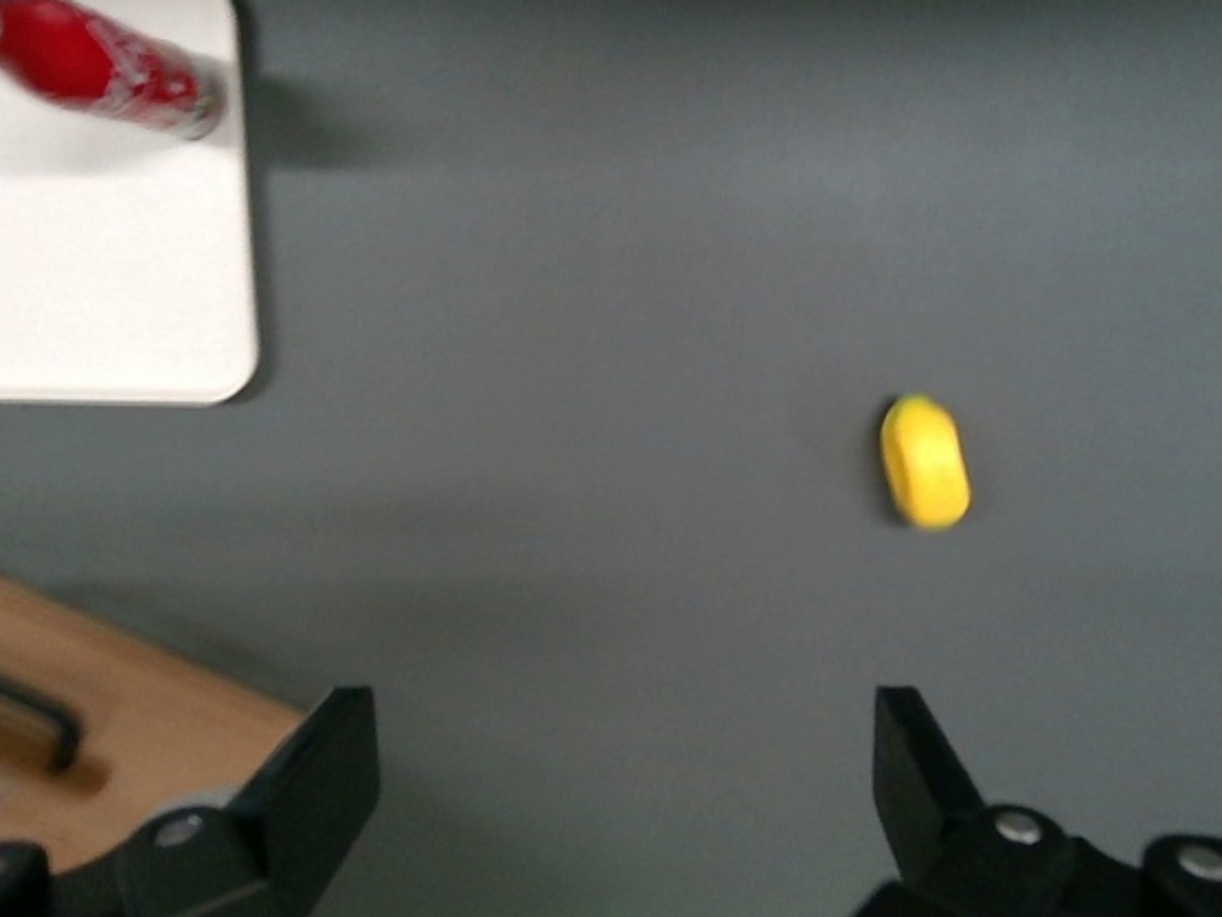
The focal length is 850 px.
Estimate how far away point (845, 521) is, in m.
0.569
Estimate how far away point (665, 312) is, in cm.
54.2
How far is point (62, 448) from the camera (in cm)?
54.9
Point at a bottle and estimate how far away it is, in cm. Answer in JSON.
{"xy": [84, 60], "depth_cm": 39.7}
